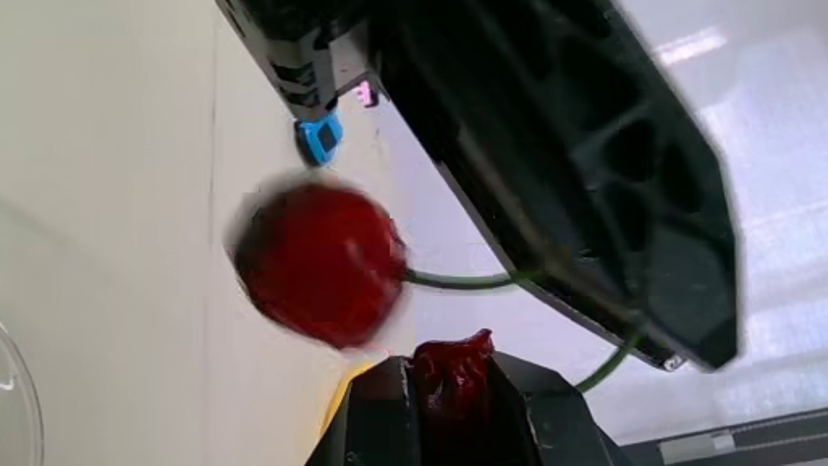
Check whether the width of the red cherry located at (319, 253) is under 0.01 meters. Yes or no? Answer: No
